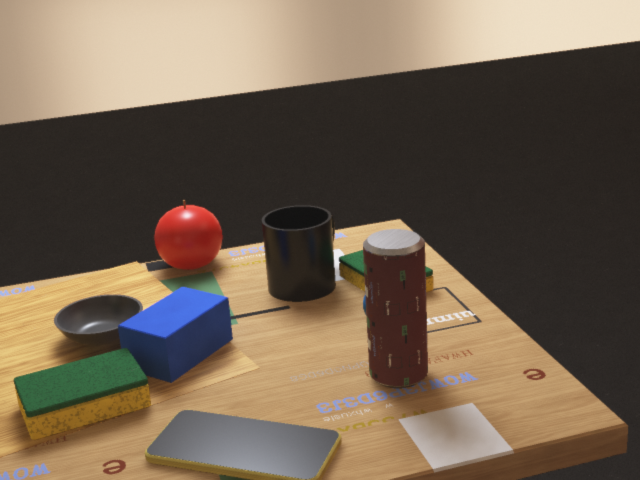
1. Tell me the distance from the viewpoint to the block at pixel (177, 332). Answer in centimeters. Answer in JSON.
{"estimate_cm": 89.2}
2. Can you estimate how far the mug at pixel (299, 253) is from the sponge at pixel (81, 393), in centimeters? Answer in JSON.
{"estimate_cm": 28.5}
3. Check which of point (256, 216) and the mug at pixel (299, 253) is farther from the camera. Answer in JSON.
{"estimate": "point (256, 216)"}
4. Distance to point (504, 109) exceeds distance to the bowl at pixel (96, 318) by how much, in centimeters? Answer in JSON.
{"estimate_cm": 384.5}
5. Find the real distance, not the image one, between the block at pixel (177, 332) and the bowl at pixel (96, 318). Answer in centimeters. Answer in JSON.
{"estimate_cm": 16.1}
